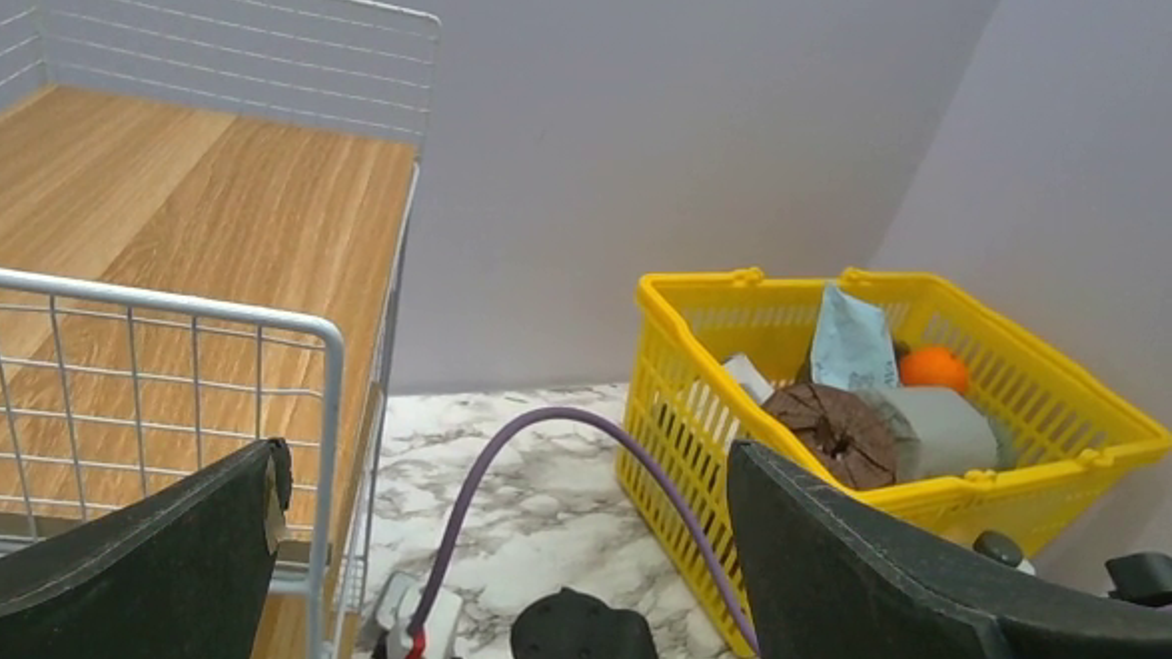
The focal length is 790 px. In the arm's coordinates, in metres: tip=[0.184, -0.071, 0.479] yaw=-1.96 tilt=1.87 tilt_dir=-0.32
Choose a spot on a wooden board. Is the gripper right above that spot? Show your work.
Wooden board: pixel (82, 182)
Where the gripper would land: (460, 637)
Offset right in the picture: about -0.173 m
Offset up in the picture: about 0.190 m
Picture right, in the arm's axes = (cos(yaw), sin(yaw)) = (cos(-1.96), sin(-1.96)) = (-0.379, -0.925)
Picture up, in the arm's axes = (-sin(yaw), cos(yaw)) = (0.925, -0.379)
Move = offset right * picture right + offset up * picture up = -0.173 * (-0.379, -0.925) + 0.190 * (0.925, -0.379) = (0.241, 0.088) m
New position = tip + move = (0.184, -0.071) + (0.241, 0.088) = (0.425, 0.017) m
Distance to move = sqrt(0.241^2 + 0.088^2) = 0.257 m
Lined up (within 0.02 m)? 0.257 >= 0.02, so no
